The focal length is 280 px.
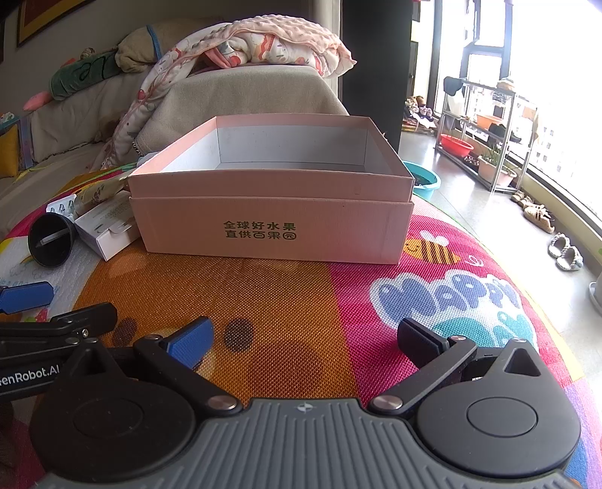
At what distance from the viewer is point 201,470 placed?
0.035 meters

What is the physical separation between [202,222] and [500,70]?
2779 millimetres

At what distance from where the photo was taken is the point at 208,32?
1.359ft

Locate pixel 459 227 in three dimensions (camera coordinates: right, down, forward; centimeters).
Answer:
(15.8, -2.6, 25.4)

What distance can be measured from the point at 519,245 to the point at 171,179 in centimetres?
160.7

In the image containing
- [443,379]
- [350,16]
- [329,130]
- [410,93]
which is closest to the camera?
[443,379]

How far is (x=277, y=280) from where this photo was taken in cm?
18.5

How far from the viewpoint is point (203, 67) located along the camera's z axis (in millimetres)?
389

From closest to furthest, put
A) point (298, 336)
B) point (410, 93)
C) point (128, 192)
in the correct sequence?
point (298, 336) → point (128, 192) → point (410, 93)

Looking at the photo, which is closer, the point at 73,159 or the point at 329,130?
the point at 329,130

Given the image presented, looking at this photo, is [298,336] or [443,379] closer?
[443,379]

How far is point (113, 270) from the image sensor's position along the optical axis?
0.616 feet

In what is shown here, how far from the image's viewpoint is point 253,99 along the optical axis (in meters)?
0.383

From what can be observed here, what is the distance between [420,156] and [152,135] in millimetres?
2226

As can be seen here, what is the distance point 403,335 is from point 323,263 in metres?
0.088

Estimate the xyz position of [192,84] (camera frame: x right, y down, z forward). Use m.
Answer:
(-0.177, -0.267, 0.360)

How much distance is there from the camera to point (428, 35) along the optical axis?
2451 mm

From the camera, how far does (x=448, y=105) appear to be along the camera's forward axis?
210.0 cm

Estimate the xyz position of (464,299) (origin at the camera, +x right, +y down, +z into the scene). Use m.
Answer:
(0.111, 0.032, 0.170)

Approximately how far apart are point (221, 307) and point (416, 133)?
324.5 centimetres

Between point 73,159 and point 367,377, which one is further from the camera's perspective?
point 73,159

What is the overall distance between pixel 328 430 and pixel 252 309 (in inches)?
4.84

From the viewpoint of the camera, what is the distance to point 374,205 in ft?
0.553
